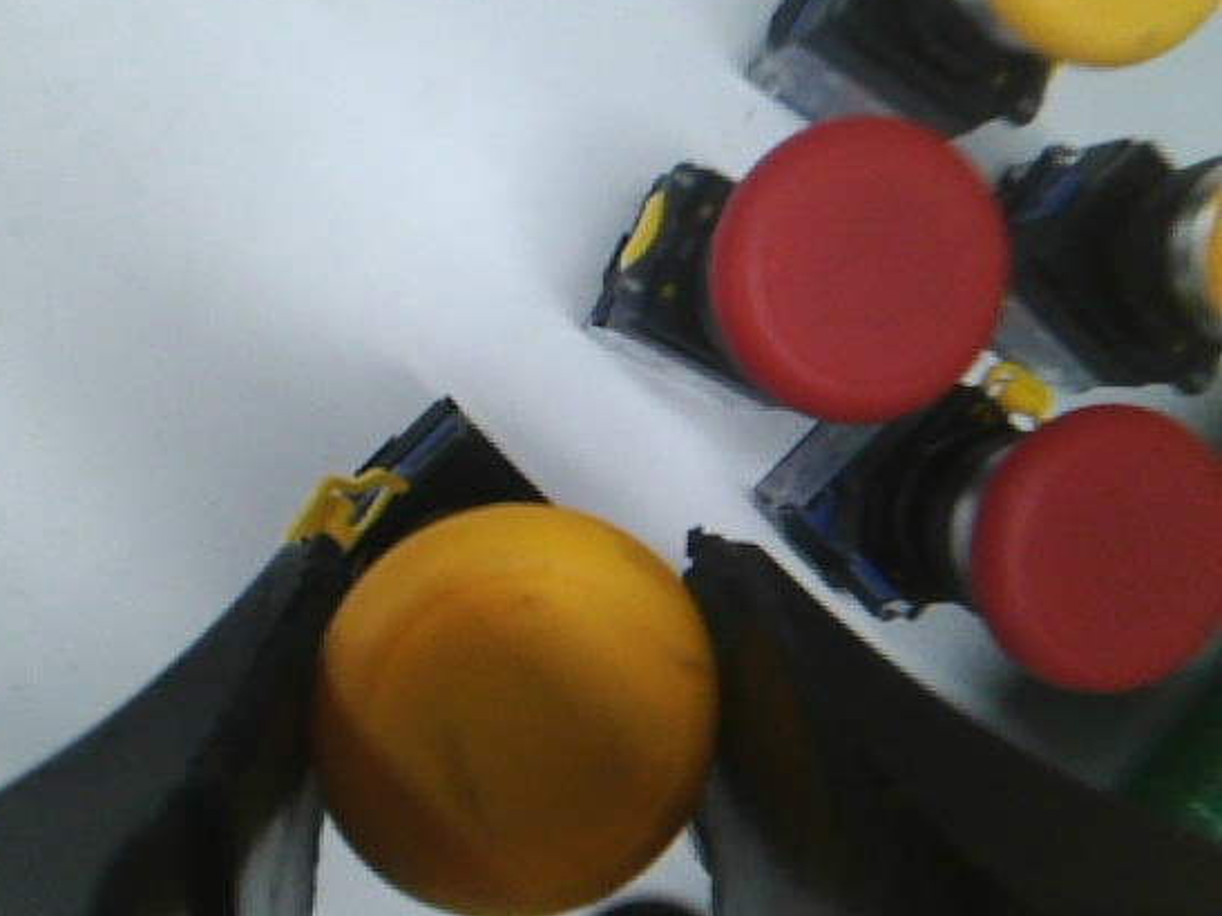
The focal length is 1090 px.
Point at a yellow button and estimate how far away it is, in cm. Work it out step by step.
Location: (514, 704)
Opposite edges: (316, 711), (715, 711)
Size in the image = 715 - 316 = 399 px
Physical size ≈ 3.8 cm
Depth = focal length × physical size / size in the image = 1090 × 3.8 / 399 = 10.4 cm
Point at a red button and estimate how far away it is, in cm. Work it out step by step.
Location: (861, 242)
Opposite edges: (750, 379), (966, 162)
Size in the image = √((966 - 750)² + (379 - 162)²) = 306 px
Physical size ≈ 3.9 cm
Depth = focal length × physical size / size in the image = 1090 × 3.9 / 306 = 13.9 cm
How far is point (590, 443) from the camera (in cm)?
21.2
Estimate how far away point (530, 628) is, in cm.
10.1
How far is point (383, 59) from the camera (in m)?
0.203
